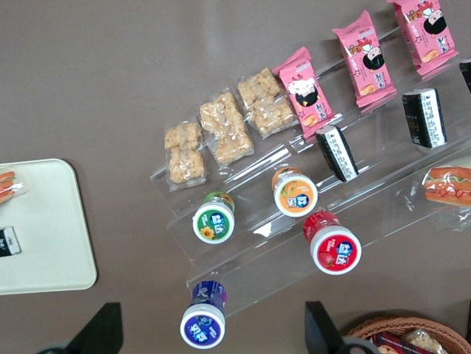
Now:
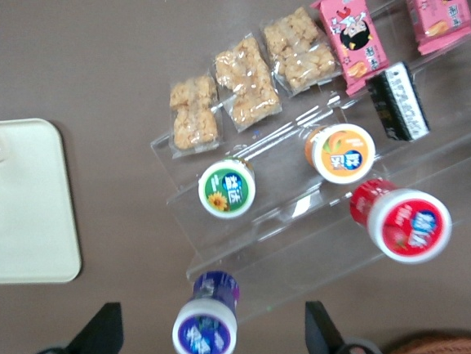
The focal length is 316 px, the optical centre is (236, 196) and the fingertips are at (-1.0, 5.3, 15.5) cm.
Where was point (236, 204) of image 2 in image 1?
[221, 234]
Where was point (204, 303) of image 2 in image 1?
[201, 307]
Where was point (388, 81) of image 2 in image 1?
[327, 141]
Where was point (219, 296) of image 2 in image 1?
[212, 301]
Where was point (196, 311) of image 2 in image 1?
[195, 313]
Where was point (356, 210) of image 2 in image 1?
[306, 235]
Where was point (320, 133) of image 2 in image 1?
[279, 181]
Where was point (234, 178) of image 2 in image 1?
[218, 216]
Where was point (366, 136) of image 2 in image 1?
[310, 184]
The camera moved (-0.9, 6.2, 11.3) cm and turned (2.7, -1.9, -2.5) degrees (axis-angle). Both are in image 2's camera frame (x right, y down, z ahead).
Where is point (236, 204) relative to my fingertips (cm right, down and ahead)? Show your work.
In image 1: (221, 234)
Lens distortion: small
Corrected for the turn = (221, 234) rotated by (-2.7, 1.9, 2.5) degrees = (229, 249)
Shift in y = 249 - 204 = 45 px
Pixels from centre = 249 - 196 = 53 px
Depth = (focal length × move down - pixels from centre × move ahead) / shift = (316 × 6.2 - 53 × 11.3) / 45 = (1959.2 - 598.9) / 45 = 1360.3 / 45 = 30.2 cm
Right of the camera = (x - centre x) × depth / focal length = (236 - 236) × 30.2 / 316 = 0.0 cm
Down from the camera = (y - centre y) × depth / focal length = (204 - 196) × 30.2 / 316 = 0.8 cm
Offset = (right, down, depth) - fingertips = (0.0, 0.8, 30.2) - (-1.0, 5.3, 15.5) = (1.0, -4.5, 14.7) cm
Between the fingers? no
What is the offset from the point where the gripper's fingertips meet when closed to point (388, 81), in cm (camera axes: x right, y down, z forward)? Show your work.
In image 1: (327, 141)
Lens distortion: small
Corrected for the turn = (327, 141) rotated by (-2.7, 1.9, 2.5) degrees = (340, 160)
Shift in y = 160 - 81 = 79 px
Pixels from centre = 160 - 196 = -36 px
Depth = (focal length × move down - pixels from centre × move ahead) / shift = (316 × 6.2 - (-36) × 11.3) / 79 = (1959.2 - (-406.8)) / 79 = 2366 / 79 = 29.9 cm
Right of the camera ≈ 14.7 cm
Down from the camera ≈ -11.1 cm
Offset = (right, down, depth) - fingertips = (14.7, -11.1, 29.9) - (-1.0, 5.3, 15.5) = (15.7, -16.4, 14.4) cm
Between the fingers? no
